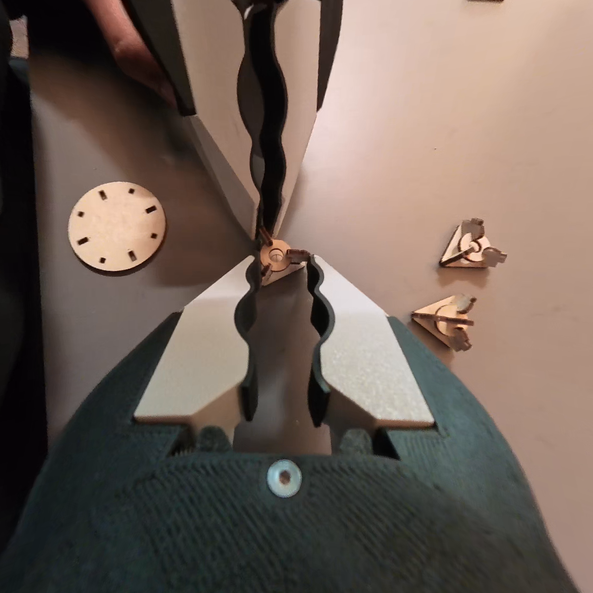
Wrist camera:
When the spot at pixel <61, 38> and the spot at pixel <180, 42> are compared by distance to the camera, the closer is the spot at pixel <180, 42>.
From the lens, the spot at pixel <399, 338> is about 8.7cm away.
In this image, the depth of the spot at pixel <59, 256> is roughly 15.4cm.
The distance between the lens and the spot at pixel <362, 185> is 17.5cm.
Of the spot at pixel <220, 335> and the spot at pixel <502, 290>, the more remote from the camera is the spot at pixel <502, 290>.
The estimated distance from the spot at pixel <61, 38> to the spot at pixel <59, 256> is 14.4cm.
